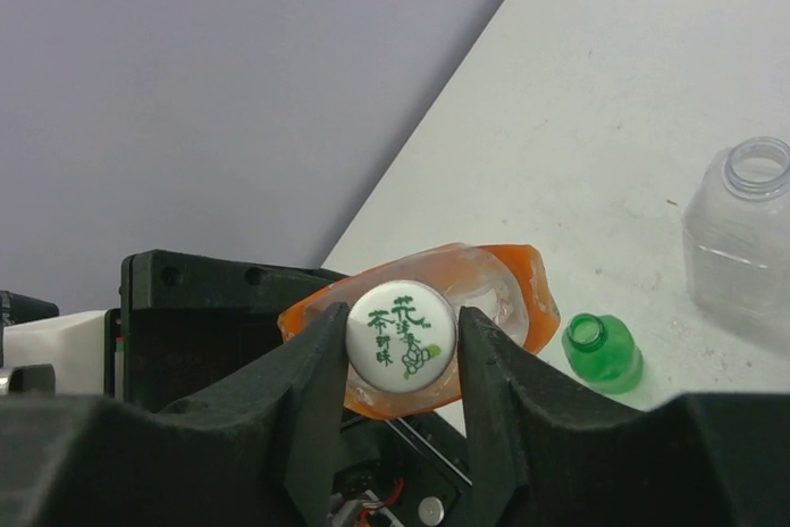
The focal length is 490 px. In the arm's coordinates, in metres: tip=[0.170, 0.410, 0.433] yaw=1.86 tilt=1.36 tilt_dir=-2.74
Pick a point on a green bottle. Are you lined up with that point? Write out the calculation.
Green bottle: pixel (602, 351)
Spot straight below the gripper: (403, 314)
Offset right in the image: about 0.020 m
Offset up in the image: about 0.053 m, after correcting for the viewing angle (in raw pixels, the point is below the landing spot)
Image right, in the arm's axes = (cos(yaw), sin(yaw)) = (cos(1.86), sin(1.86)) = (-0.285, 0.958)
Image up, in the arm's axes = (-sin(yaw), cos(yaw)) = (-0.958, -0.285)
Move = offset right * image right + offset up * image up = 0.020 * (-0.285, 0.958) + 0.053 * (-0.958, -0.285) = (-0.056, 0.004) m
Goal = tip + move = (0.170, 0.410) + (-0.056, 0.004) = (0.114, 0.414) m
Length of the move = sqrt((-0.056)^2 + 0.004^2) = 0.056 m
Lined up (within 0.02 m)? 0.056 >= 0.02, so no
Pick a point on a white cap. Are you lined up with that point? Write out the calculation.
White cap: pixel (401, 323)
Spot straight below the gripper: (403, 314)
Offset right in the image: about 0.007 m
Offset up in the image: about -0.008 m
Image right, in the arm's axes = (cos(yaw), sin(yaw)) = (cos(1.86), sin(1.86)) = (-0.285, 0.958)
Image up, in the arm's axes = (-sin(yaw), cos(yaw)) = (-0.958, -0.285)
Move = offset right * image right + offset up * image up = 0.007 * (-0.285, 0.958) + (-0.008) * (-0.958, -0.285) = (0.006, 0.009) m
Goal = tip + move = (0.170, 0.410) + (0.006, 0.009) = (0.176, 0.419) m
Length of the move = sqrt(0.006^2 + 0.009^2) = 0.011 m
Lined up (within 0.02 m)? 0.011 < 0.02, so yes
